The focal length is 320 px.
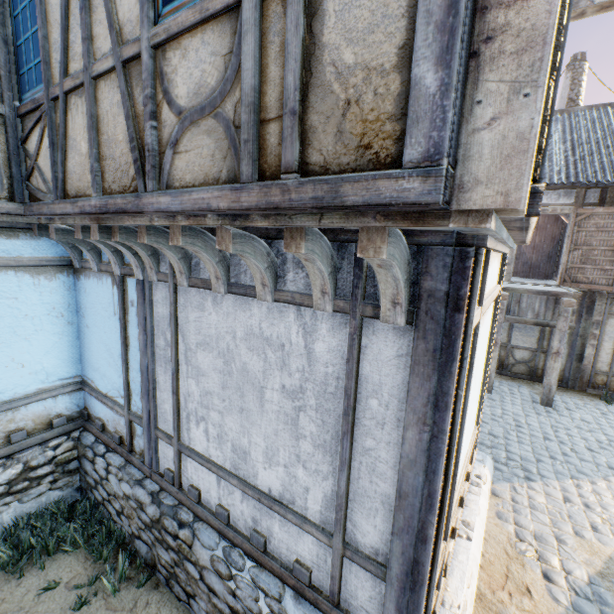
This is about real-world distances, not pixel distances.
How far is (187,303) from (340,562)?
98.1 inches

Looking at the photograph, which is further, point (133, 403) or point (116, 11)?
point (133, 403)

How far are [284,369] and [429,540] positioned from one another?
1442 millimetres

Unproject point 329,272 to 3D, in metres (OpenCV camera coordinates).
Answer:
(0.14, -0.22, 2.02)

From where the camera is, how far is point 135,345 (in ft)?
12.2

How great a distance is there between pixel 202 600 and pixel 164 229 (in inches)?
142

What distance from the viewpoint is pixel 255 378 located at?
105 inches

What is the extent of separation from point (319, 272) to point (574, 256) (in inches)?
406

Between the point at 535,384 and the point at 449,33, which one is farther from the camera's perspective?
the point at 535,384

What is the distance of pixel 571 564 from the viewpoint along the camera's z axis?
4064mm

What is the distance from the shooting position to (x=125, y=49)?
82.2 inches

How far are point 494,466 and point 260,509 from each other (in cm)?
507

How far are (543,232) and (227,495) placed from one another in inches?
628

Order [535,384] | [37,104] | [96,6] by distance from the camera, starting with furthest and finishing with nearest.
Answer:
[535,384] > [37,104] > [96,6]

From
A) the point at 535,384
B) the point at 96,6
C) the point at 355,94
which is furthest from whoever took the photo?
the point at 535,384

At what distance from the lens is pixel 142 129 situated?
2141 mm

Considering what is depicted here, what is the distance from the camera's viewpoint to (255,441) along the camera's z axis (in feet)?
9.12

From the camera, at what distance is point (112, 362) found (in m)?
4.11

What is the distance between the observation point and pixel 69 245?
4.06 m

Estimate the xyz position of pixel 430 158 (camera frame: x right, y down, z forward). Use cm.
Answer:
(44, -53, 113)

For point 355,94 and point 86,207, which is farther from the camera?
point 86,207

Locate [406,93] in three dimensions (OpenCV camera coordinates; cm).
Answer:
(37, -80, 119)

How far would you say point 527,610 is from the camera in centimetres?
352
